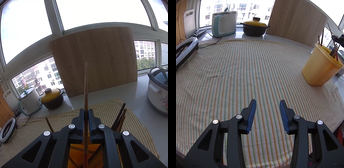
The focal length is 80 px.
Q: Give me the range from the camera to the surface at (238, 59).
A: Around 27cm
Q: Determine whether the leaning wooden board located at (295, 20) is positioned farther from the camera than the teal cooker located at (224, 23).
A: Yes
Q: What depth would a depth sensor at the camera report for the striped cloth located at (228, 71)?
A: Around 23cm
